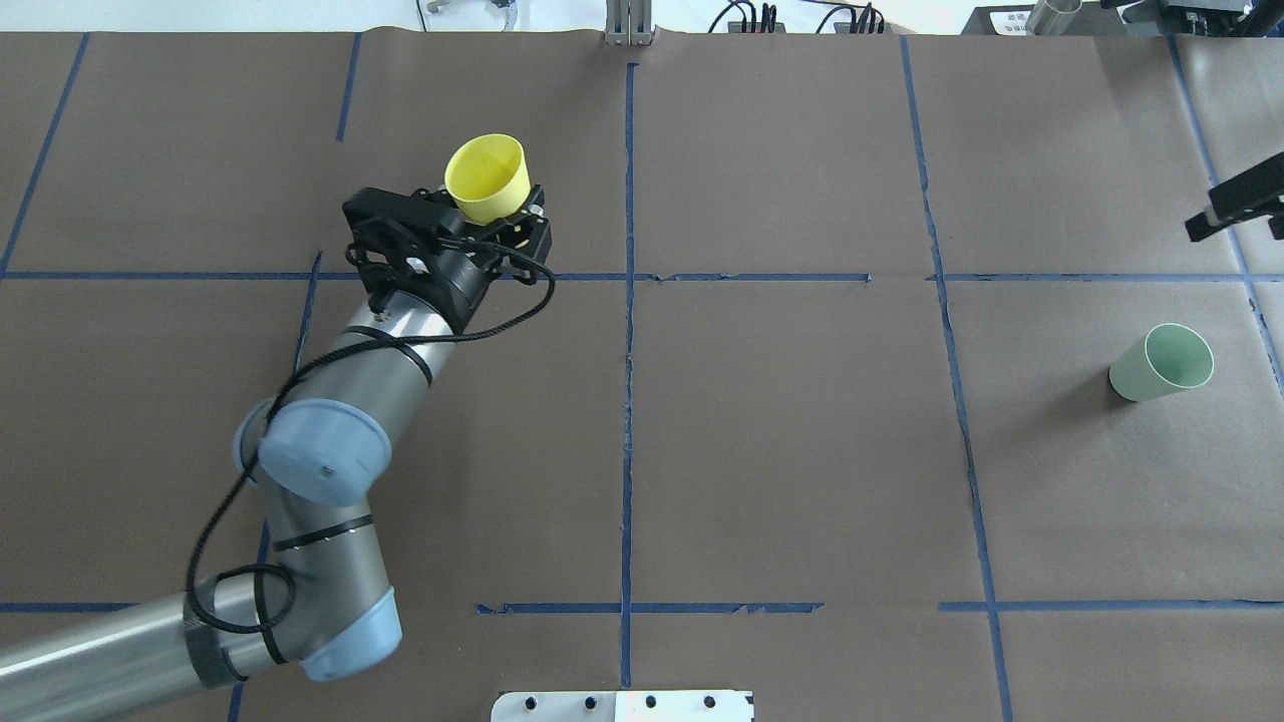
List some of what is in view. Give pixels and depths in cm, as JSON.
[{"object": "aluminium frame post", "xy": [628, 22], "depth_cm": 99.0}, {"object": "metal cup", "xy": [1048, 18], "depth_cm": 107.4}, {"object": "green plastic cup", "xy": [1172, 357], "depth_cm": 82.1}]
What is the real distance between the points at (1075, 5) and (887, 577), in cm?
92.8
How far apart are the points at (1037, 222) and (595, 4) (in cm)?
78.2
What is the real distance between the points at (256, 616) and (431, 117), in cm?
70.8
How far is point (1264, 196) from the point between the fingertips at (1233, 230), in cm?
10.7
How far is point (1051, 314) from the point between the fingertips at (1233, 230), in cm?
27.3
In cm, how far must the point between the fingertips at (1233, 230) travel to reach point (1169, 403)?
28.9
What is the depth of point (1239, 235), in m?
0.930
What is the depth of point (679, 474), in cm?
81.0
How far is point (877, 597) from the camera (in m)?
0.763
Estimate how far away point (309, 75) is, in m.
1.014
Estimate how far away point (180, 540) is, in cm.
77.7
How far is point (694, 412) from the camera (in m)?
0.833
